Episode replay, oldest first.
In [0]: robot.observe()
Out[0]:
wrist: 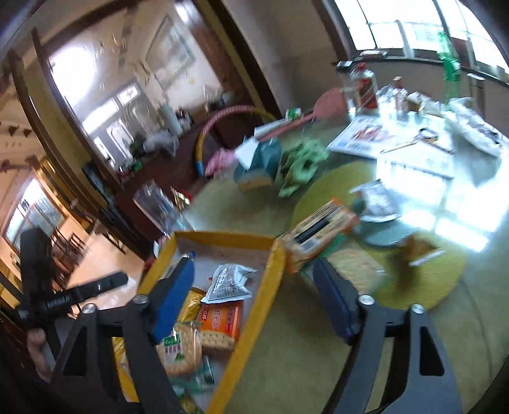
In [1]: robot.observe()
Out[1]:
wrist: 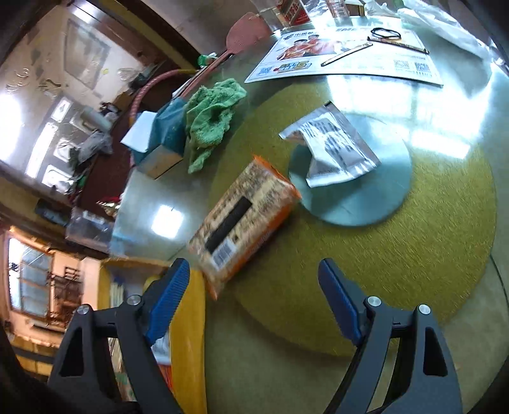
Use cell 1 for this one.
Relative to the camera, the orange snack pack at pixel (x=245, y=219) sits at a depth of 16.4 cm.
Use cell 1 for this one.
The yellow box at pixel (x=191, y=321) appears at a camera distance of 14.6 cm.
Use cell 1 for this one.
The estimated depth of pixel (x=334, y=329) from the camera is 12.2 cm.
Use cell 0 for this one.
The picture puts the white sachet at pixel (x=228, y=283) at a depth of 24.0 cm.
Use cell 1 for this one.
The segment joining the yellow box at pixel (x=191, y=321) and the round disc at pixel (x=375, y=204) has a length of 18.5 cm.
